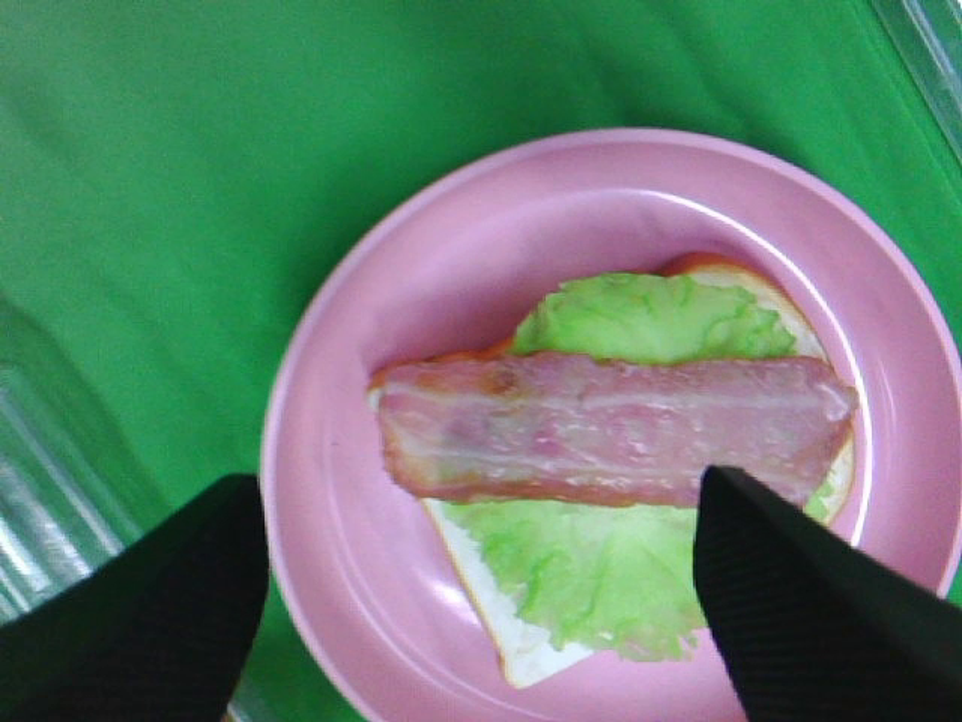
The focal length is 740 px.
> sideways move needed to align with the lettuce at x=598, y=575?
right 3.8 cm
> How far do you have to raise or lower the gripper, in its own frame, to point straight at the lettuce at x=598, y=575?
down 7.8 cm
> how far forward along the approach axis is the lettuce at x=598, y=575 relative to the finger tips
8.3 cm
